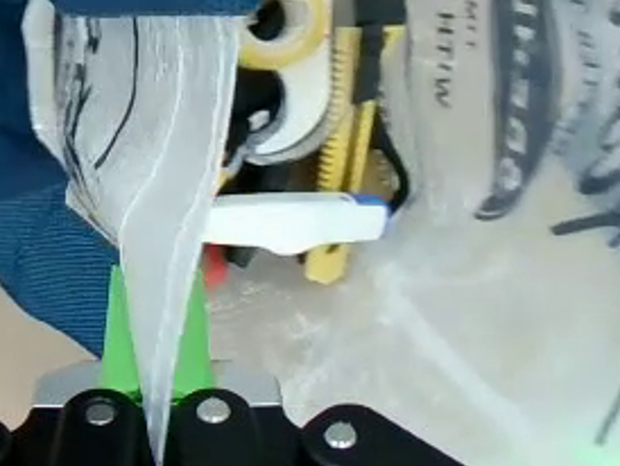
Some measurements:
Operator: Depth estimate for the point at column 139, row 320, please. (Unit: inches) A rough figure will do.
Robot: ~5in
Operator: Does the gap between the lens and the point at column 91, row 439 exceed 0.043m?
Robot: yes
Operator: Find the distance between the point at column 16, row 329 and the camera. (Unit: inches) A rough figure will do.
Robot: ~15in
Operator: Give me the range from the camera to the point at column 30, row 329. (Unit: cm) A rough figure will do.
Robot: ~38cm
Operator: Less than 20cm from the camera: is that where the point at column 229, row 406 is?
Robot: yes
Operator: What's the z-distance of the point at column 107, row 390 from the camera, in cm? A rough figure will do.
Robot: ~11cm
